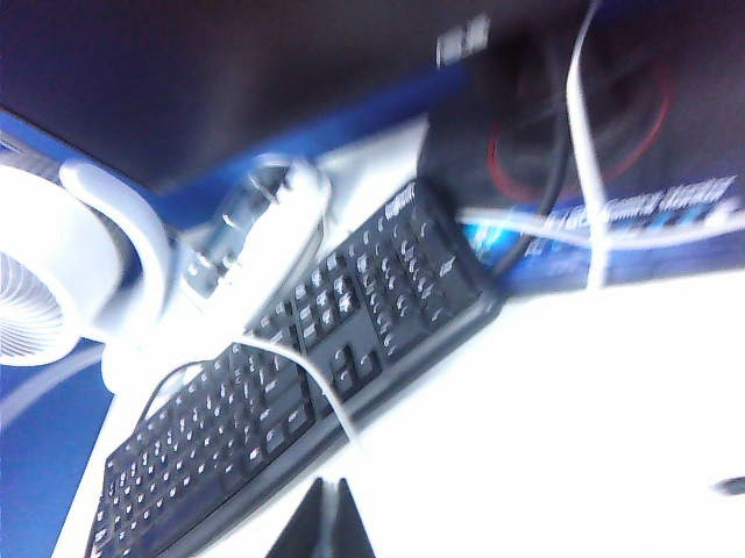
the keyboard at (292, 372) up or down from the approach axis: down
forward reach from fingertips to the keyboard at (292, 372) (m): 0.244
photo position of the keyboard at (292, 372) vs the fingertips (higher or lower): higher
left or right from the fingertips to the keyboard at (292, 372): left
